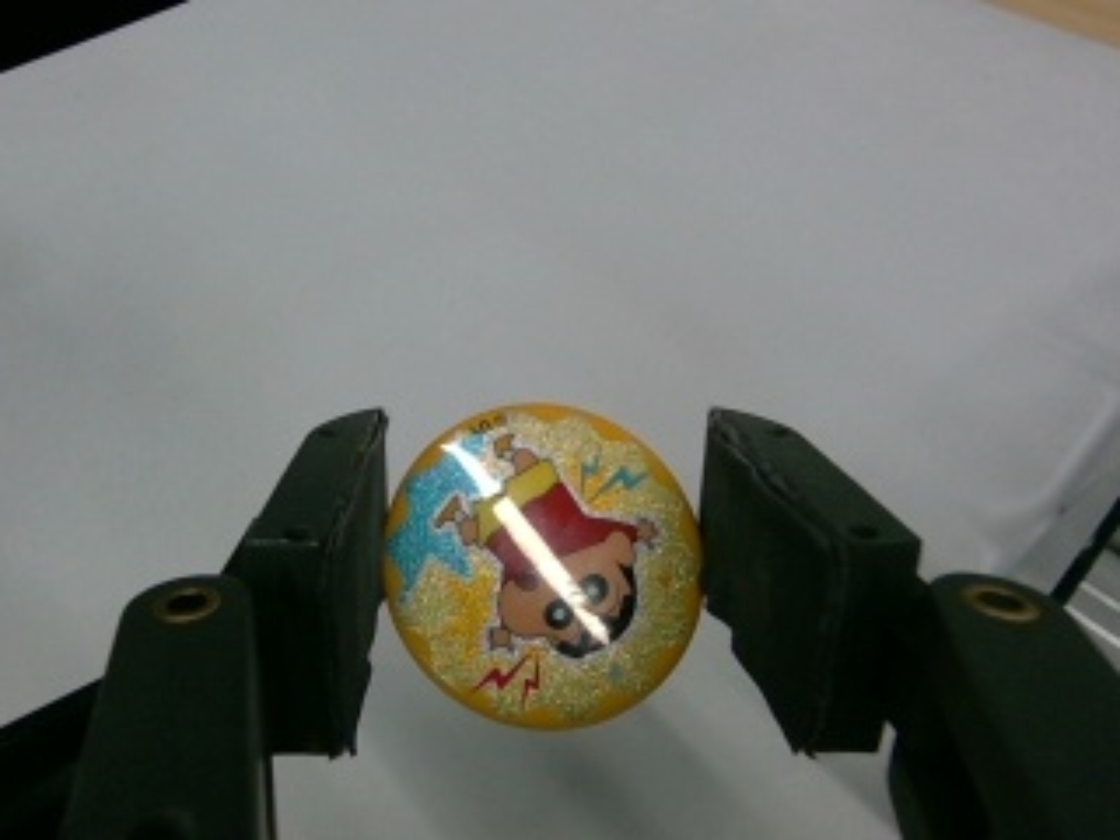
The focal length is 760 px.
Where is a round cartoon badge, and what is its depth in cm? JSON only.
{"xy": [540, 533], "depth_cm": 8.8}
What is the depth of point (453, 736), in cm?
13.9
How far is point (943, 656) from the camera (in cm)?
6.1
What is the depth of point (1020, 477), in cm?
16.5
